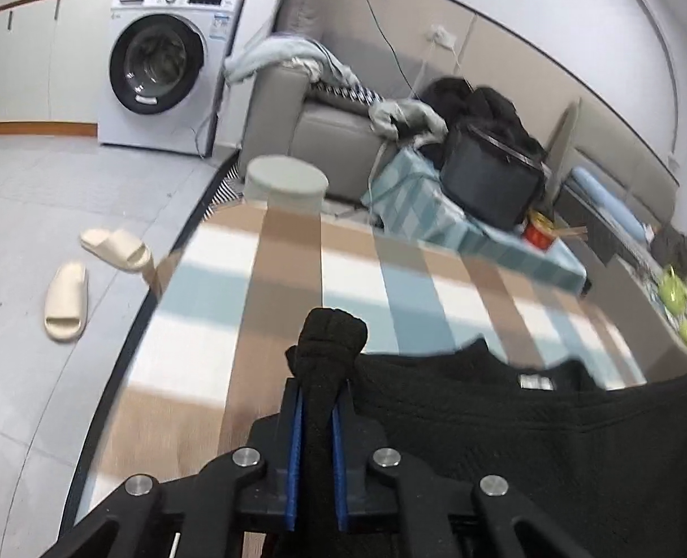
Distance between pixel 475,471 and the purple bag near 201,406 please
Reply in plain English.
This image doesn't seem to have a purple bag in it.
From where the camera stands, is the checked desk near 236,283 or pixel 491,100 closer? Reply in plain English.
Looking at the checked desk near 236,283 and pixel 491,100, the camera sits closer to the checked desk near 236,283.
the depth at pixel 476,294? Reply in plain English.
Seen from the camera, pixel 476,294 lies at a depth of 14.6 inches.
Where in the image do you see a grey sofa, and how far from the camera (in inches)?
326,130, 47.6 inches
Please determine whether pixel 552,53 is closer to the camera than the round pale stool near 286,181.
Nope
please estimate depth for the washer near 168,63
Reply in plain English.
The washer near 168,63 lies at roughly 45.3 inches from the camera.
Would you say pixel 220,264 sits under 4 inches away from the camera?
Nope
